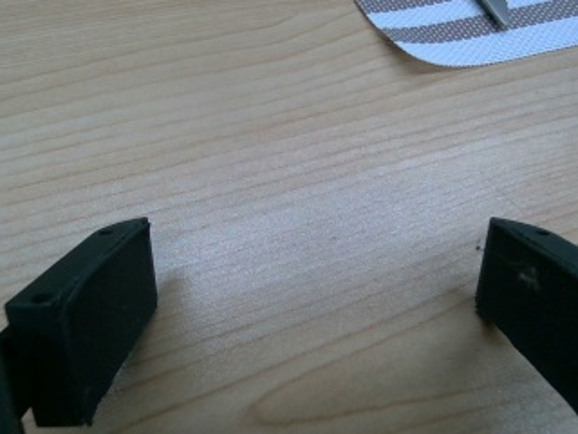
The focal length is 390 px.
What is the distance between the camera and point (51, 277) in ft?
0.21

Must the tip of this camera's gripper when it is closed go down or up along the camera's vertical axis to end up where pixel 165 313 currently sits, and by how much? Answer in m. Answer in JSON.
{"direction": "down", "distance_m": 0.017}

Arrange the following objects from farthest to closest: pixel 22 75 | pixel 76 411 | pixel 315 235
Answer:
pixel 22 75, pixel 315 235, pixel 76 411

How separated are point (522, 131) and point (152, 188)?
12.0 cm

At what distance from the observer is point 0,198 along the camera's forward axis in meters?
0.12

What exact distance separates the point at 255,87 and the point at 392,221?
0.218 ft

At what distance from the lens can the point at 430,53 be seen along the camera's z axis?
0.14m

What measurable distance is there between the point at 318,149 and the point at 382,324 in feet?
0.19

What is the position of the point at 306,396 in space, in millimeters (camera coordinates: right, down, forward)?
(4, 42, 92)

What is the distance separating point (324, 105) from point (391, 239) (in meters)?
0.05

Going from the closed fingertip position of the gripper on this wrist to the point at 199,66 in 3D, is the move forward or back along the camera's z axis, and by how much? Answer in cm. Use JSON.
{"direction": "forward", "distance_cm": 2.7}

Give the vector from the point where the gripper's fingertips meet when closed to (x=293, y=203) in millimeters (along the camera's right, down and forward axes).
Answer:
(-5, -12, 2)

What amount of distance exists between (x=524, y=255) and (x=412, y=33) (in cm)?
10.5

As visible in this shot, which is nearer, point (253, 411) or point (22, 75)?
point (253, 411)

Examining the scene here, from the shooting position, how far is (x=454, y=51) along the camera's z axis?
14.5cm

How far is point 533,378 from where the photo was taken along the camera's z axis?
0.311ft

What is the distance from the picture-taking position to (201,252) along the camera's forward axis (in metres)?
0.11

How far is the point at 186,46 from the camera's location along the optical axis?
0.478 feet

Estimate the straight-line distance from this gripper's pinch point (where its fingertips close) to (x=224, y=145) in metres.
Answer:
0.04

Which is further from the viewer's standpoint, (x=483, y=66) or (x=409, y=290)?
(x=483, y=66)

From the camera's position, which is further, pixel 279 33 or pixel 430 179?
pixel 279 33

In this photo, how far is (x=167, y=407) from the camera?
9.0 centimetres

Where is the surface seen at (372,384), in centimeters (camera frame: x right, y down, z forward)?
(2.0, 4.0, 9.4)

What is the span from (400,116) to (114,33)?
0.11 m

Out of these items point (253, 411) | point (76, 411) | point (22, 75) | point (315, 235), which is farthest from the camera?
point (22, 75)

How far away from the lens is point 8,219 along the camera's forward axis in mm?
111

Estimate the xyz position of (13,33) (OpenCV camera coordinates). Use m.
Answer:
(-0.106, -0.071, 0.147)
